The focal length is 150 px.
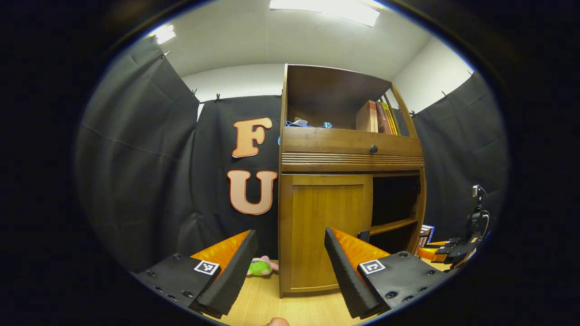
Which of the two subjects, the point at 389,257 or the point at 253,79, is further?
the point at 253,79

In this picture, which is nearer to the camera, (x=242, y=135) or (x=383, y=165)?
(x=383, y=165)

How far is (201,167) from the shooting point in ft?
2.714

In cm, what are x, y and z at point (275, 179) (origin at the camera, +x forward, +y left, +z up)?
(85.1, 8.2, -9.7)

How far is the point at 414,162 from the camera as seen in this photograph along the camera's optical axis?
0.394 meters

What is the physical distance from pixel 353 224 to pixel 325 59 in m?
2.235

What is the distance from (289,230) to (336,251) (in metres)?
0.285

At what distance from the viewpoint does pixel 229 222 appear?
0.823 meters

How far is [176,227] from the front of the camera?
575 millimetres

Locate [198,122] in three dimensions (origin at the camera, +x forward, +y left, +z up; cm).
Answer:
(90.2, 69.4, 36.5)

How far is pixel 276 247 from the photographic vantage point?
0.801 m

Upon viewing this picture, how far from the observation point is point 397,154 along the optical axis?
405mm

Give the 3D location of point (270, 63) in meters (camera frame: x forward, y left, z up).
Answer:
(1.610, 0.273, 1.685)

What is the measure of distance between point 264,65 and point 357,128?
5.457ft

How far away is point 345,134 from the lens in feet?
1.381

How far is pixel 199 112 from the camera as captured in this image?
974mm

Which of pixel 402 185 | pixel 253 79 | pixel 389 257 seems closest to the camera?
pixel 389 257

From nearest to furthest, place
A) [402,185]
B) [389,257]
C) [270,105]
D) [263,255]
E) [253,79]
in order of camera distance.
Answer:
[389,257] → [402,185] → [263,255] → [270,105] → [253,79]

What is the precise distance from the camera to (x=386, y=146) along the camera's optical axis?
412 mm

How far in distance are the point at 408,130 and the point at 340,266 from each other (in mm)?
689

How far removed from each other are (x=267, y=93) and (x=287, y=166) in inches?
42.60

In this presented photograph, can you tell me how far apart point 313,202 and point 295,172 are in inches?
4.08

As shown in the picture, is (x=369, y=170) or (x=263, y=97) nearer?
(x=369, y=170)
